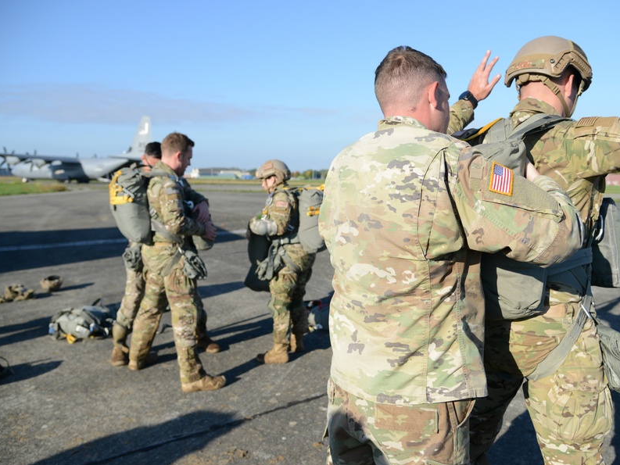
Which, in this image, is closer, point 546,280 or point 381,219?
point 381,219

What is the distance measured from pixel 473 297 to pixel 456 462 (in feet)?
2.01

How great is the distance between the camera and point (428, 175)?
1725mm

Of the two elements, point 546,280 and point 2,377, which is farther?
point 2,377

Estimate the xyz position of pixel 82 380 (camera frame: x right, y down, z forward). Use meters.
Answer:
(-2.16, 1.42, 4.86)

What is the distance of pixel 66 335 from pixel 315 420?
3516 mm

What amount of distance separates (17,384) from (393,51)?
4.69 metres

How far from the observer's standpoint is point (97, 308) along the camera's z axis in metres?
6.33

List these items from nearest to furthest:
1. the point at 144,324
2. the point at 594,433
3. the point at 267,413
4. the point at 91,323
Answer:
1. the point at 594,433
2. the point at 267,413
3. the point at 144,324
4. the point at 91,323

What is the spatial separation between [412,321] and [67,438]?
3214 millimetres

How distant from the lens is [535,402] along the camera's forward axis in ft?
7.46

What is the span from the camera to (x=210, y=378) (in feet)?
15.1

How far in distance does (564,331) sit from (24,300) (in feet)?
25.7

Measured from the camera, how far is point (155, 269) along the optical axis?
4.82 metres

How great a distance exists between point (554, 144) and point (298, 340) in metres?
3.79

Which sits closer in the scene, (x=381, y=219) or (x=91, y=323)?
(x=381, y=219)

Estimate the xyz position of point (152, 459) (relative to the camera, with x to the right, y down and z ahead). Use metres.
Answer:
(-1.08, 1.56, 3.47)

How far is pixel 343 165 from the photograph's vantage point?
1956mm

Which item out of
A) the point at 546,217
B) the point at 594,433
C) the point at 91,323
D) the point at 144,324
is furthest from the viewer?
the point at 91,323

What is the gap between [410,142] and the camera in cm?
181

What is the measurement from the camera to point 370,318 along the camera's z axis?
1898 millimetres

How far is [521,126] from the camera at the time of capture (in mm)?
2274

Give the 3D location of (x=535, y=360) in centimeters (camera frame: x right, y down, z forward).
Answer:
(106, 60, 227)
